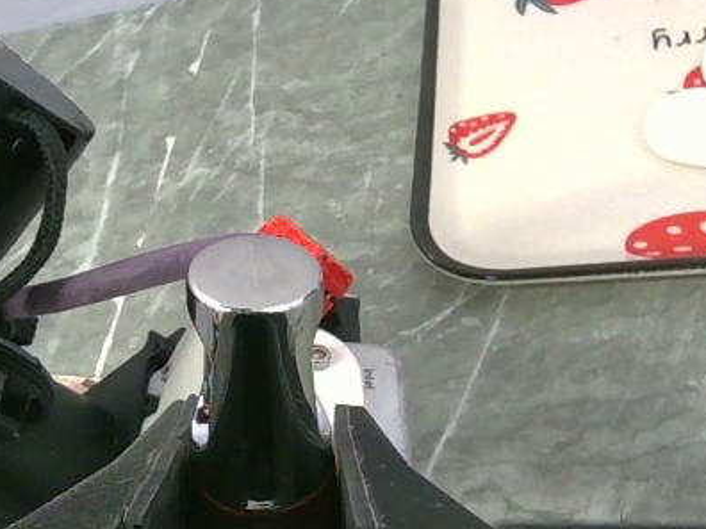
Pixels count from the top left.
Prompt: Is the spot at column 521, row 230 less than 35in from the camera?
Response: yes

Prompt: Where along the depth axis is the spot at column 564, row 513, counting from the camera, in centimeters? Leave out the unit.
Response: 30.3

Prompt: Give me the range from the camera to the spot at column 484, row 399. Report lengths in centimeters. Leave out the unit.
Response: 34.2

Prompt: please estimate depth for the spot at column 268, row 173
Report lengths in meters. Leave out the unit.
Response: 0.467

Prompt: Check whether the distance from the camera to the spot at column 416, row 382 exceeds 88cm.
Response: no

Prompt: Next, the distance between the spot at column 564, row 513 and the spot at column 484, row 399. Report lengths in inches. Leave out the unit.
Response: 2.4

